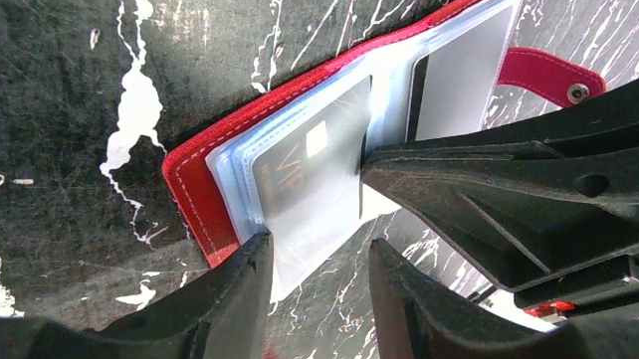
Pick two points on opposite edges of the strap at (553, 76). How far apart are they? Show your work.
Physical span ≈ 1.7 cm
Edges: (546, 99), (560, 59)
Apparent span = √((560 − 546)² + (99 − 59)²) = 42 px
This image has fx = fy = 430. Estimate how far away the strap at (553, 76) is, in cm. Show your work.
Distance = focal length × physical span / apparent span = 430 × 1.7 / 42 = 17.4 cm
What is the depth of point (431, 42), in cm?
14.6
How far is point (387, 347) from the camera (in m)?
0.100
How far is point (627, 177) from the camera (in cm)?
12.2
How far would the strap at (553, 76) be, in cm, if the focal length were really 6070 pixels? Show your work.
Distance = focal length × physical span / apparent span = 6070 × 1.7 / 42 = 245.7 cm
